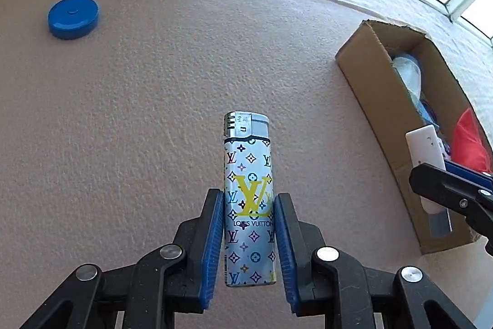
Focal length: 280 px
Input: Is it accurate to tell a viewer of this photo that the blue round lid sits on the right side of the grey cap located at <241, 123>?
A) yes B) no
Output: B) no
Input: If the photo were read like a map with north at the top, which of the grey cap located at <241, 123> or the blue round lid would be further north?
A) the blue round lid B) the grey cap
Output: A) the blue round lid
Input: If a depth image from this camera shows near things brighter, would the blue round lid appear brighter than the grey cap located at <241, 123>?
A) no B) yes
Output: A) no
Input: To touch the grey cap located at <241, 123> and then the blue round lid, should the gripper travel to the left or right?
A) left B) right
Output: A) left
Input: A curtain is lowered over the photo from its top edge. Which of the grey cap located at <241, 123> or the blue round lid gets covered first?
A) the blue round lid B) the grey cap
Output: A) the blue round lid
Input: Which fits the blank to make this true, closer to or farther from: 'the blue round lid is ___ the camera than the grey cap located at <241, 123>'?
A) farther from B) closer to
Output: A) farther from
